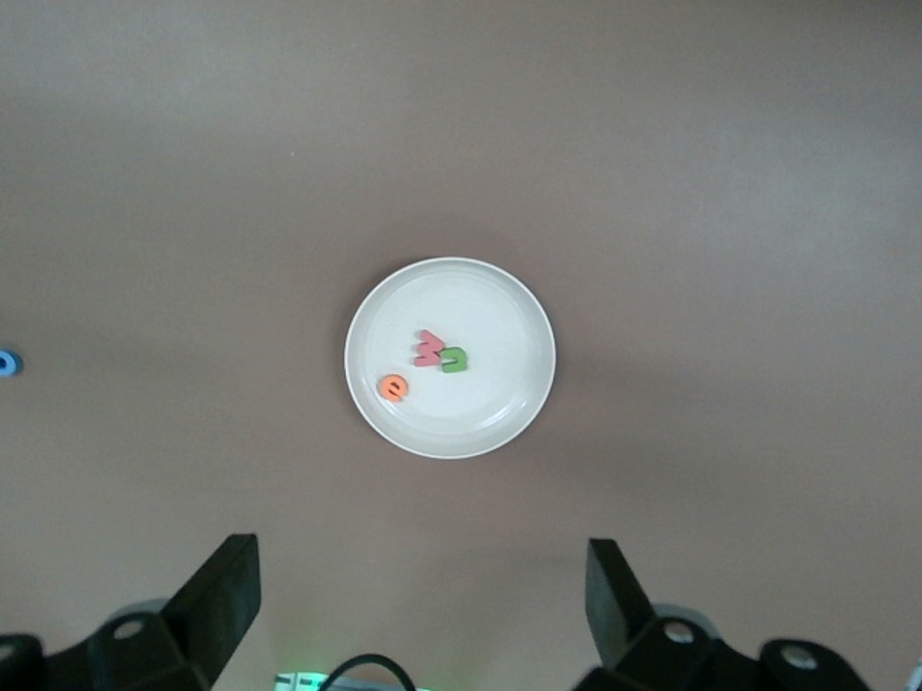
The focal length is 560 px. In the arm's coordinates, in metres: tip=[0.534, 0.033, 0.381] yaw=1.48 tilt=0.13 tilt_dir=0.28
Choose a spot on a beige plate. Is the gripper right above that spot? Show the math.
Beige plate: pixel (496, 308)
Going straight down, the gripper lands at: (429, 315)
Offset right in the picture ≈ 0.064 m
Offset up in the picture ≈ 0.006 m
Picture right, in the arm's axes = (cos(yaw), sin(yaw)) = (cos(1.48), sin(1.48)) = (0.091, 0.996)
Picture up, in the arm's axes = (-sin(yaw), cos(yaw)) = (-0.996, 0.091)
Move = offset right · picture right + offset up · picture up = 0.064 · (0.091, 0.996) + 0.006 · (-0.996, 0.091) = (0.000, 0.064) m
Goal = tip + move = (0.534, 0.033) + (0.000, 0.064) = (0.534, 0.097) m
Length of the move = √(0.000² + 0.064²) = 0.064 m
Lined up (within 0.02 m)? 0.064 ≥ 0.02, so no
